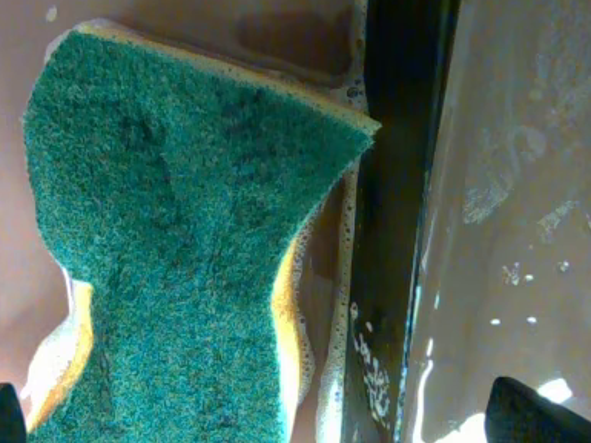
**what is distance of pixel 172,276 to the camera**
10 centimetres

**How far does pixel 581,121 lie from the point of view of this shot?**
13 centimetres

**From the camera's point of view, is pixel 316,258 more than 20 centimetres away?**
No

